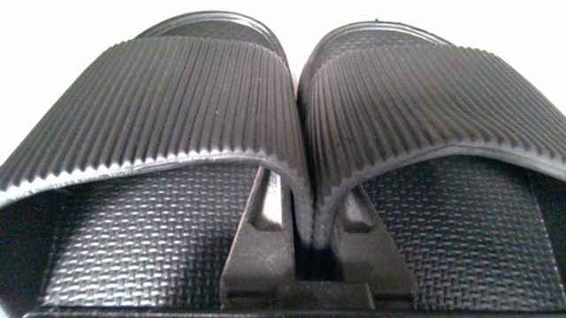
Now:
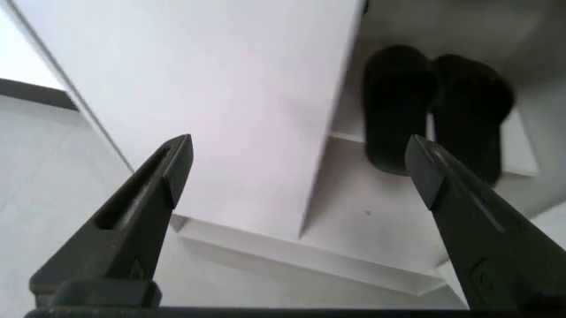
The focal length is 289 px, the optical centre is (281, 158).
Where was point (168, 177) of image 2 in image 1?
on the gripper
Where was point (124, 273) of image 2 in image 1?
on the gripper
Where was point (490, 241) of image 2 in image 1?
on the gripper
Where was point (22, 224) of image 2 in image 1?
out of view
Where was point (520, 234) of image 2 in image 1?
on the gripper
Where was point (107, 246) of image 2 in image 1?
on the gripper
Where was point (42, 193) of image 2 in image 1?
out of view
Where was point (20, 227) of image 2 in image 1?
out of view
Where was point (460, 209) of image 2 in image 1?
on the gripper
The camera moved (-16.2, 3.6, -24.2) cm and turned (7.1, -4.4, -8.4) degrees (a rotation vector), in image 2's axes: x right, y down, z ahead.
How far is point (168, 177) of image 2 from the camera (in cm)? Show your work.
In image 1: it moves with the camera, so can't triangulate
Estimated depth ≈ 9.8 cm
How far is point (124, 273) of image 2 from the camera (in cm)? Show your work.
In image 1: it moves with the camera, so can't triangulate
Estimated depth ≈ 7.0 cm
